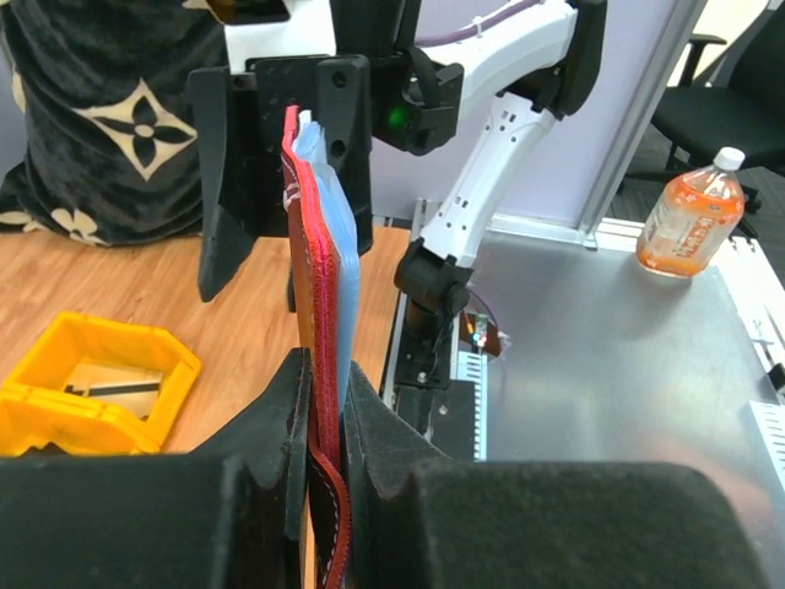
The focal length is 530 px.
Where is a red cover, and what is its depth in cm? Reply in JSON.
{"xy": [313, 257], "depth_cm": 9.4}
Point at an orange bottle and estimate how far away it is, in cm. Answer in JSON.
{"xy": [696, 215], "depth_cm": 75.1}
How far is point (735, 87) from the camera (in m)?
2.235
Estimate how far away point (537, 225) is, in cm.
91.9
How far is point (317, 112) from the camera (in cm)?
27.0
